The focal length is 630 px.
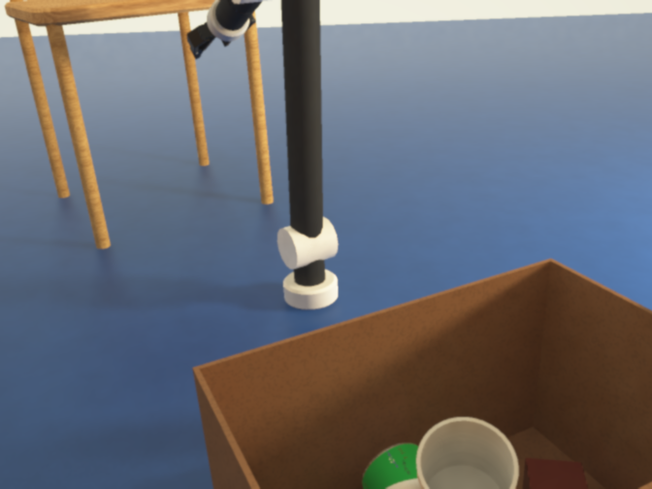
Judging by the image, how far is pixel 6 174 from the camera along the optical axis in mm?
1779

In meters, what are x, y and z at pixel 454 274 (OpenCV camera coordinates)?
(0.223, 0.051, 1.097)

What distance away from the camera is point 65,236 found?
134.5 cm

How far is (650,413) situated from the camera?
22.73 inches

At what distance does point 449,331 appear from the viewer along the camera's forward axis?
0.62 m

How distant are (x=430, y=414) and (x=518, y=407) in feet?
0.41

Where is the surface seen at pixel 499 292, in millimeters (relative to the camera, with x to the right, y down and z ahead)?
(173, 48, 633)

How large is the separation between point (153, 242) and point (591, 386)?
0.91 metres

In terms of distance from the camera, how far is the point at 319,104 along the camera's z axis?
88.7 centimetres

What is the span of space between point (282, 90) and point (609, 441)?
2.22 m

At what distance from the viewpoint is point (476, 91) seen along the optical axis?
7.900 feet

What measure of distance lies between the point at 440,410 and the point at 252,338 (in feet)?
1.21

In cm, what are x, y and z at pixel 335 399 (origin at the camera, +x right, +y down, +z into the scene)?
(0.9, 14.4, 58.9)

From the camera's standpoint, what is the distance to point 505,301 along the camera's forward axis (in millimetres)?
642

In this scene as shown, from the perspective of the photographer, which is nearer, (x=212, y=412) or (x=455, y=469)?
(x=212, y=412)

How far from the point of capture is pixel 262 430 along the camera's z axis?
564 millimetres

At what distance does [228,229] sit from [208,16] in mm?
461

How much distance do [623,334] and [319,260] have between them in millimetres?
507

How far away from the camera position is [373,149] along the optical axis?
1794mm
